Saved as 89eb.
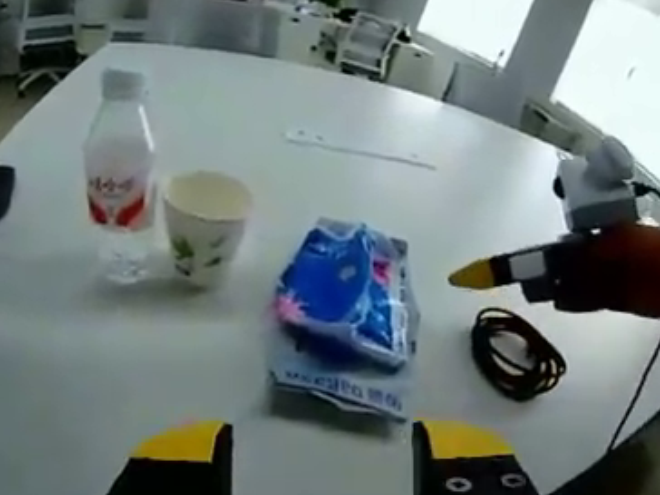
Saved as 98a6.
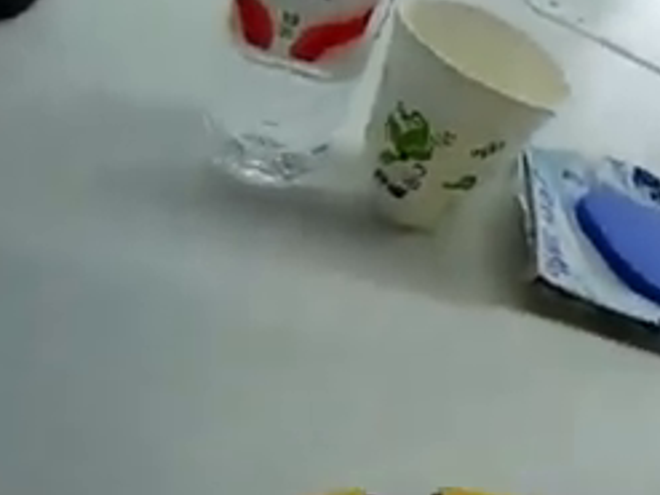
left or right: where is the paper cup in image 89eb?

left

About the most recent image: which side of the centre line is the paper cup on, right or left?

right

